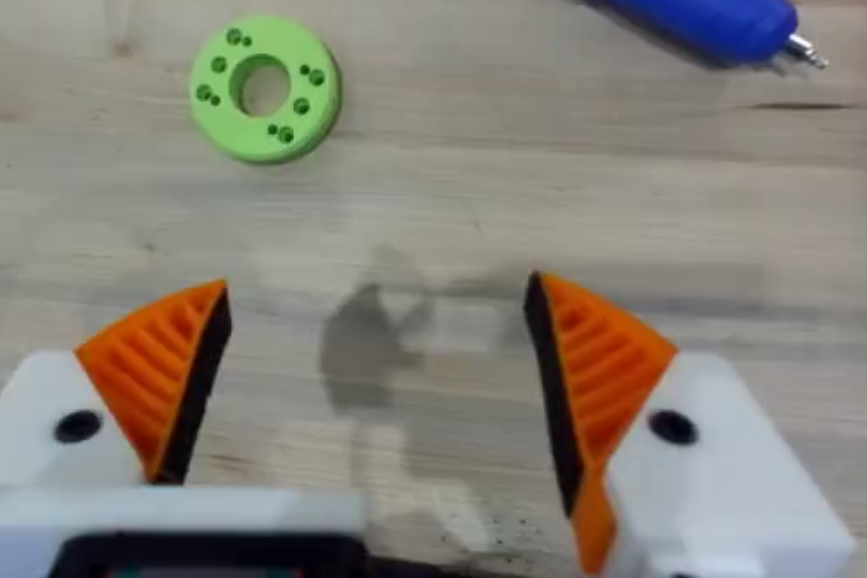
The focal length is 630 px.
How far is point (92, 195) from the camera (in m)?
0.409
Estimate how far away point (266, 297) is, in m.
0.391
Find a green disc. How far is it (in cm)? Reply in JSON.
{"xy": [263, 42], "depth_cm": 37.8}
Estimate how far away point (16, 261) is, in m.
0.414
